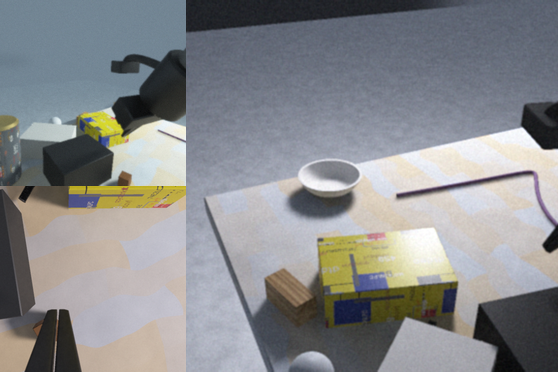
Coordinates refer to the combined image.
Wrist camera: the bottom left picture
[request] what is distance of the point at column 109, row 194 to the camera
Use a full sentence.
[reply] From the viewpoint of this photo, the point at column 109, row 194 is 176 mm away.
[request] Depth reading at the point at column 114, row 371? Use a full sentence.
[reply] Looking through the camera, the point at column 114, row 371 is about 220 mm away.
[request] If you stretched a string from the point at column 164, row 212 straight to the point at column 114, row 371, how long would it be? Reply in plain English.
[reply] Straight-line distance, the point at column 164, row 212 to the point at column 114, row 371: 169 mm.
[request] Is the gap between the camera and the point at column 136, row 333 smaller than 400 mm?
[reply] yes
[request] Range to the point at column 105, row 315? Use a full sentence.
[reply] In this image, the depth of the point at column 105, row 315 is roughly 217 mm.
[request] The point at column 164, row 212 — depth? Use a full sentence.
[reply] The image puts the point at column 164, row 212 at a depth of 222 mm.
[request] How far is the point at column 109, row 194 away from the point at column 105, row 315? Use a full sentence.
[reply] From the point at column 109, row 194 to the point at column 105, row 315 it is 114 mm.
